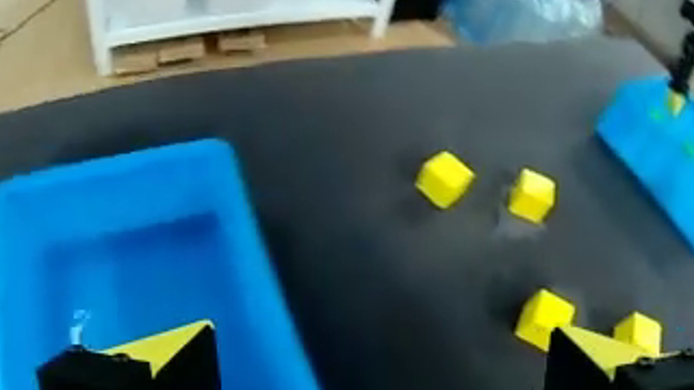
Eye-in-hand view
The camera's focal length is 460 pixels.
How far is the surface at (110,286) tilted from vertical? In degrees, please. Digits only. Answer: 89
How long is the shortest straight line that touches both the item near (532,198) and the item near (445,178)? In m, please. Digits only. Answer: 0.05
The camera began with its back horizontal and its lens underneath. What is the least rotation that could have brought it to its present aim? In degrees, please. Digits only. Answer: 39
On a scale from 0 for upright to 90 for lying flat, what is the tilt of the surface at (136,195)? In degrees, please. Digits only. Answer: 2
